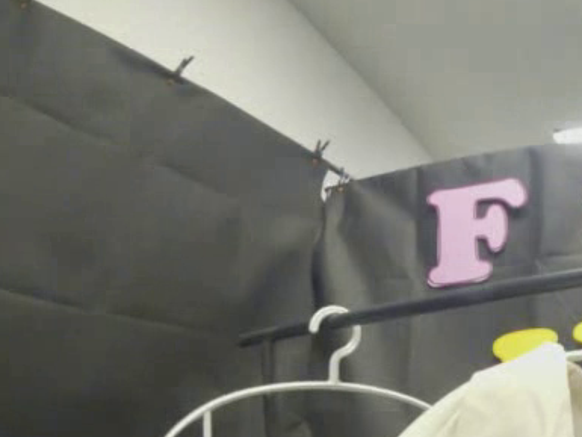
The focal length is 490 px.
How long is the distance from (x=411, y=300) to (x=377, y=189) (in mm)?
1186

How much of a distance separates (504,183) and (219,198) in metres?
0.833

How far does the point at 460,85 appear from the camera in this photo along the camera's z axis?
2.886m

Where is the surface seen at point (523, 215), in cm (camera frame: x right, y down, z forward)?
(63.9, -2.3, 123.8)

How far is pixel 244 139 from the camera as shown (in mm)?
1549

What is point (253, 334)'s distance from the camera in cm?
71.0

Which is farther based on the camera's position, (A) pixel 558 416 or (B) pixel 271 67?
(B) pixel 271 67

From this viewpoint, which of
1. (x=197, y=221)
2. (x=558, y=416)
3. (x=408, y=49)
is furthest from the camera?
(x=408, y=49)

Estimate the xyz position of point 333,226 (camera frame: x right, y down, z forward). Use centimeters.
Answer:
(14.5, 3.1, 165.8)

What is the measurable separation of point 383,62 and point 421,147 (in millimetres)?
794

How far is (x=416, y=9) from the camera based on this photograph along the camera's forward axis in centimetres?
248.7

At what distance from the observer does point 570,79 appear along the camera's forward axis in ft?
8.065

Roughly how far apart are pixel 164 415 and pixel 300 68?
2.017 metres

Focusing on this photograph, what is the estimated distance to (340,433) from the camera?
3.787 feet

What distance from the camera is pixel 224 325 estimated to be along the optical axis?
1217 millimetres

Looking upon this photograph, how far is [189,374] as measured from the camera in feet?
3.547

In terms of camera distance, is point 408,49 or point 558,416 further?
point 408,49

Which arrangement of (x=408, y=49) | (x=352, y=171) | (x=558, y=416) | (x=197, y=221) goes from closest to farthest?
(x=558, y=416), (x=197, y=221), (x=352, y=171), (x=408, y=49)

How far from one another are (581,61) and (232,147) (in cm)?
205.0

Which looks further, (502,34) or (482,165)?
(502,34)

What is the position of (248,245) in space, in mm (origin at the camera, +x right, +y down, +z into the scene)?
(-122, 81, 1400)

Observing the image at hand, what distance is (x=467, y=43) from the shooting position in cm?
257.7

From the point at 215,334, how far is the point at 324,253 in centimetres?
54.1
